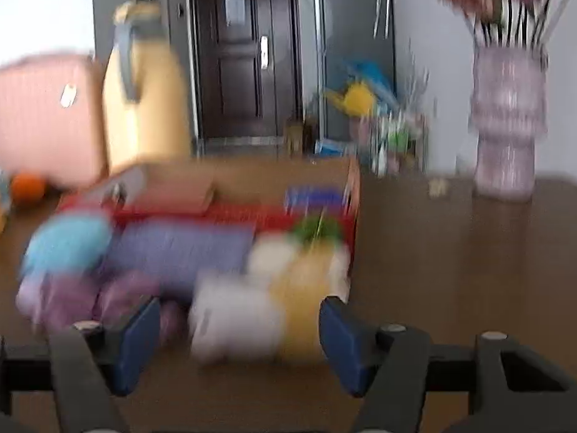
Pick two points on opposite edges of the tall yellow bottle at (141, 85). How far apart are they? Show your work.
True size ≈ 13.0 cm
Opposite edges: (103, 89), (184, 81)
Size in pixels = √((184 - 103)² + (89 - 81)²) = 81 px
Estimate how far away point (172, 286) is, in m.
0.388
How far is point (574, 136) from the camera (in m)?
0.729
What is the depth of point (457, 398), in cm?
26.8
